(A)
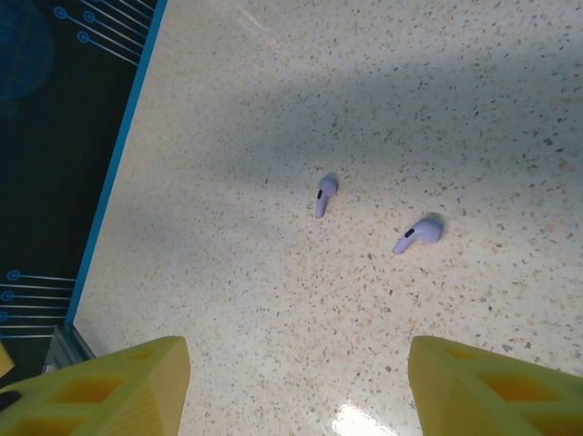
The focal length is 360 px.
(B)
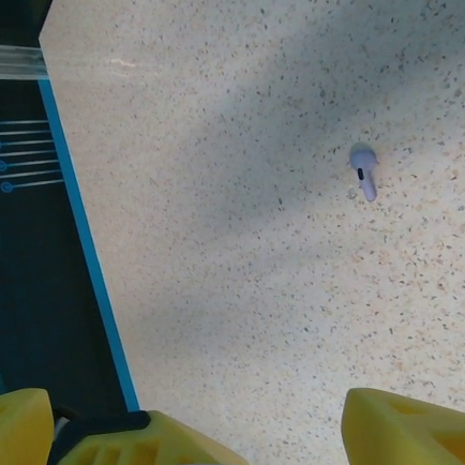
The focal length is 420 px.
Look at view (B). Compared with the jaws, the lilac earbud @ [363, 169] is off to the right.
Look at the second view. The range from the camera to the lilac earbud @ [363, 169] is 26 cm.
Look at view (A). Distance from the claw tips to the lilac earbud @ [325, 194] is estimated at 19 cm.
